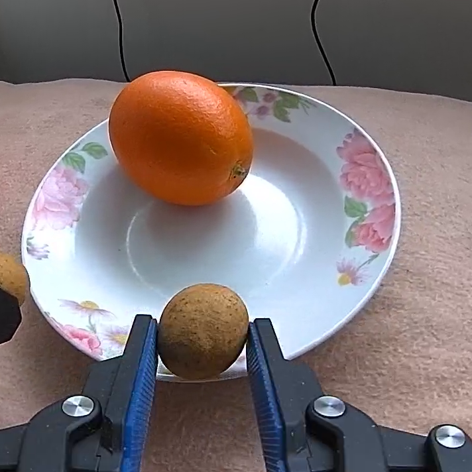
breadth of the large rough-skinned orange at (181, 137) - 7 centimeters
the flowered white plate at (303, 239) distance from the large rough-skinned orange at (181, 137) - 7 centimeters
